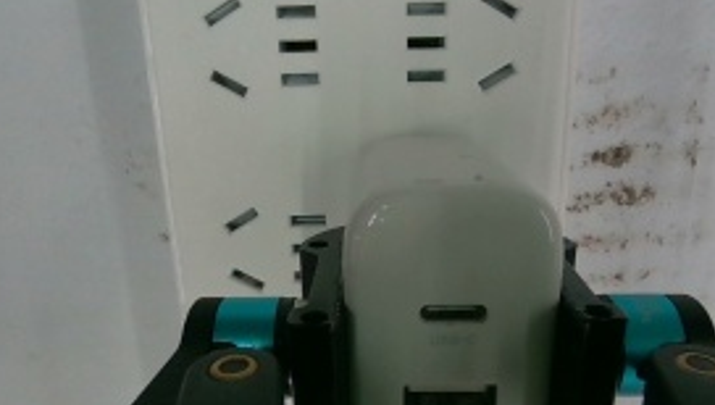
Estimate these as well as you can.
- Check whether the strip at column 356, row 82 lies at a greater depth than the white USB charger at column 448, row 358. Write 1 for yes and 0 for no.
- 1
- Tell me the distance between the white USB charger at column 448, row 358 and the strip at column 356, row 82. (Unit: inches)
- The distance is about 2.3 inches.
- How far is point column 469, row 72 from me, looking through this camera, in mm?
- 116 millimetres, roughly.
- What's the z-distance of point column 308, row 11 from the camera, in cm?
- It's about 11.3 centimetres away.
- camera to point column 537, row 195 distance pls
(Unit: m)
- Estimated at 0.080 metres.
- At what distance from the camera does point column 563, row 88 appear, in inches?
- The depth is 4.6 inches.
